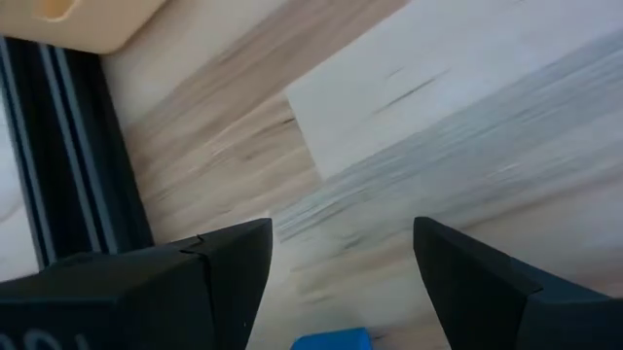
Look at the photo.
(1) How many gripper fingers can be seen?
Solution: Two
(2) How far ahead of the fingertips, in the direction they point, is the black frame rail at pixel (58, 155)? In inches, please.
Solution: 2.9
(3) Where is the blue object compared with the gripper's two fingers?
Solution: The blue object is at the bottom edge of the photo, between the two black fingers.
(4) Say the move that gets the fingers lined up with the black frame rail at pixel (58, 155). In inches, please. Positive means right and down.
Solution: -6.1, -0.3
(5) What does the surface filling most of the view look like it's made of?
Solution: Wood or wood-look laminate
